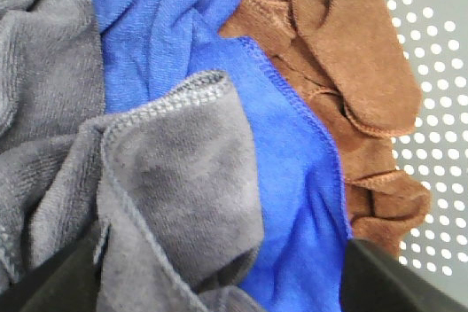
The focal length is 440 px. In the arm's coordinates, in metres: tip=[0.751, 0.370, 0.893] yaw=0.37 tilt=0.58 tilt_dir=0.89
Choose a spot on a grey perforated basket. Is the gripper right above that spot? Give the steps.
Grey perforated basket: at (450, 51)
Spot straight below the gripper: (136, 223)
Error right in the picture ~ 0.175 m
Error up in the picture ~ 0.081 m
Picture right, in the arm's axes = (cos(yaw), sin(yaw)) = (cos(0.37), sin(0.37)) = (0.932, 0.362)
Picture up, in the arm's axes = (-sin(yaw), cos(yaw)) = (-0.362, 0.932)
Move = error right * picture right + error up * picture up = 0.175 * (0.932, 0.362) + 0.081 * (-0.362, 0.932) = (0.134, 0.139) m
New position = tip + move = (0.751, 0.370) + (0.134, 0.139) = (0.885, 0.509) m
Distance to move = sqrt(0.134**2 + 0.139**2) = 0.193 m
Lined up (within 0.02 m)? 0.193 >= 0.02, so no
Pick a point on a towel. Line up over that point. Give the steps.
Towel: at (166, 185)
Spot straight below the gripper: (136, 223)
Error right in the picture ~ 0.012 m
Error up in the picture ~ 0.015 m
Picture right, in the arm's axes = (cos(yaw), sin(yaw)) = (cos(0.37), sin(0.37)) = (0.932, 0.362)
Picture up, in the arm's axes = (-sin(yaw), cos(yaw)) = (-0.362, 0.932)
Move = error right * picture right + error up * picture up = 0.012 * (0.932, 0.362) + 0.015 * (-0.362, 0.932) = (0.006, 0.018) m
New position = tip + move = (0.751, 0.370) + (0.006, 0.018) = (0.757, 0.388) m
Distance to move = sqrt(0.006**2 + 0.018**2) = 0.019 m
Lined up to begin with (within 0.02 m)? 0.019 < 0.02, so yes
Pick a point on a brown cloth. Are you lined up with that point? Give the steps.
Brown cloth: at (343, 60)
Spot straight below the gripper: (136, 223)
Error right in the picture ~ 0.132 m
Error up in the picture ~ 0.077 m
Picture right, in the arm's axes = (cos(yaw), sin(yaw)) = (cos(0.37), sin(0.37)) = (0.932, 0.362)
Picture up, in the arm's axes = (-sin(yaw), cos(yaw)) = (-0.362, 0.932)
Move = error right * picture right + error up * picture up = 0.132 * (0.932, 0.362) + 0.077 * (-0.362, 0.932) = (0.095, 0.120) m
New position = tip + move = (0.751, 0.370) + (0.095, 0.120) = (0.846, 0.490) m
Distance to move = sqrt(0.095**2 + 0.120**2) = 0.153 m
Lined up (within 0.02 m)? 0.153 >= 0.02, so no
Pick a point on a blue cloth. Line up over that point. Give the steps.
Blue cloth: at (290, 185)
Spot straight below the gripper: (136, 223)
Error right in the picture ~ 0.111 m
Error up in the picture ~ 0.003 m
Picture right, in the arm's axes = (cos(yaw), sin(yaw)) = (cos(0.37), sin(0.37)) = (0.932, 0.362)
Picture up, in the arm's axes = (-sin(yaw), cos(yaw)) = (-0.362, 0.932)
Move = error right * picture right + error up * picture up = 0.111 * (0.932, 0.362) + 0.003 * (-0.362, 0.932) = (0.102, 0.043) m
New position = tip + move = (0.751, 0.370) + (0.102, 0.043) = (0.853, 0.413) m
Distance to move = sqrt(0.102**2 + 0.043**2) = 0.111 m
Lined up to begin with (within 0.02 m)? 0.111 >= 0.02, so no
